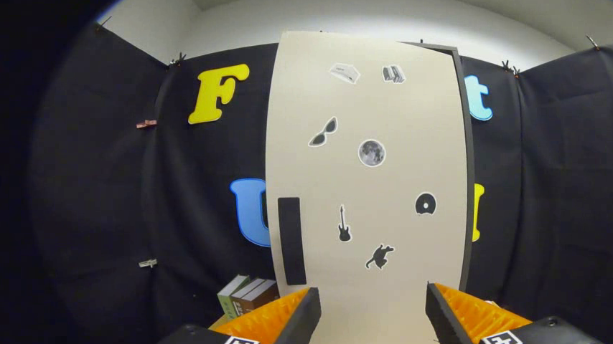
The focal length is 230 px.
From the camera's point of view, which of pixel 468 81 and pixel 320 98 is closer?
pixel 320 98

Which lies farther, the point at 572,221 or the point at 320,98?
the point at 572,221

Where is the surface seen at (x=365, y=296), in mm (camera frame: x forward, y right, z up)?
(256, 66, -183)

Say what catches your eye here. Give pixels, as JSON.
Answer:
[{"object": "black vertical handle", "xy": [292, 240]}, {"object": "tall cabinet", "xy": [463, 160]}]

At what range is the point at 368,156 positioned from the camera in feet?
0.887

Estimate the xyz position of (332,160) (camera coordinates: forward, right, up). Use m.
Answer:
(0.266, 0.029, 0.015)

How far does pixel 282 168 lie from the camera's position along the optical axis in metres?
0.260

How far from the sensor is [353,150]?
26.9 cm

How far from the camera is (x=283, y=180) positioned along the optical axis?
0.259 metres

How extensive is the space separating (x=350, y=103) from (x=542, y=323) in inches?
11.45

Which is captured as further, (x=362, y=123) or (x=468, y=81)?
(x=468, y=81)

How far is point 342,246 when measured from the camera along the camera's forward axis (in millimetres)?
259

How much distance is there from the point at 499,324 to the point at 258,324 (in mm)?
112

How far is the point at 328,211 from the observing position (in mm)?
261

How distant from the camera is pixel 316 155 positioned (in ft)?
0.868

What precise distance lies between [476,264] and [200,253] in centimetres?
108.9

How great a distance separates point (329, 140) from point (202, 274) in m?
0.899

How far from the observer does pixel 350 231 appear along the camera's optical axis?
0.261m
